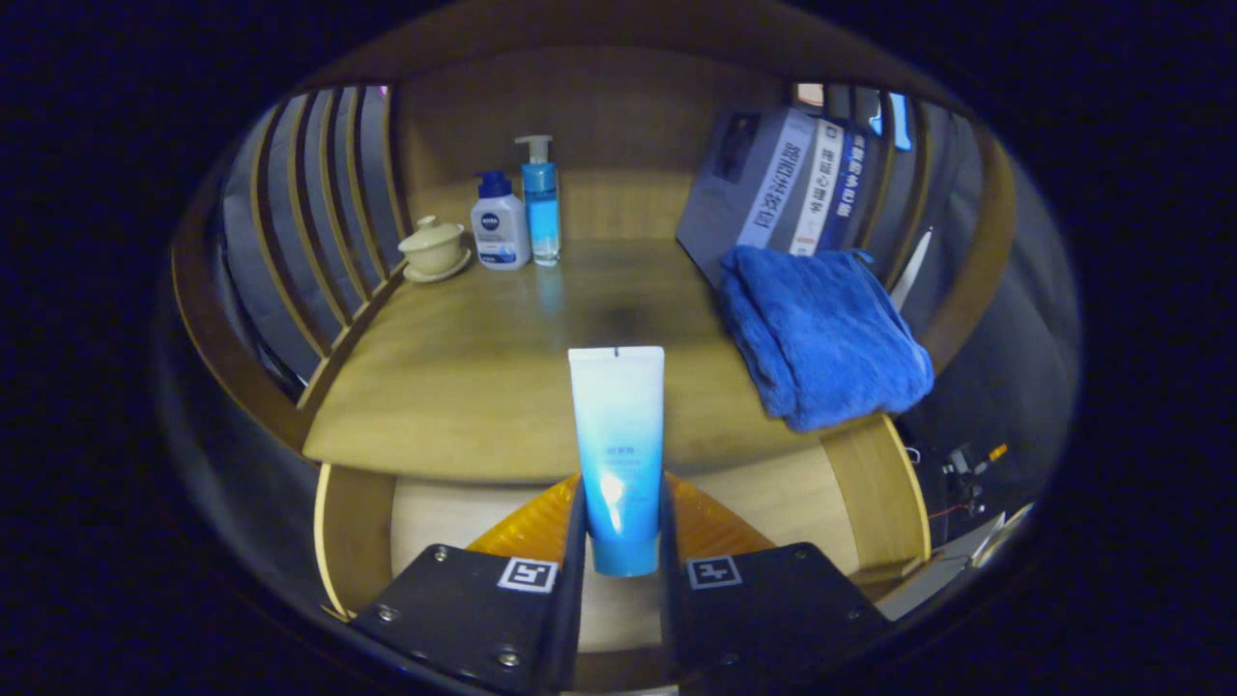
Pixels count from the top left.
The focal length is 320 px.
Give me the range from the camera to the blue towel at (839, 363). ~0.176 metres
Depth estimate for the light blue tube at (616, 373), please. ~0.107 metres
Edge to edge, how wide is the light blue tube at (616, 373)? ~0.030 metres
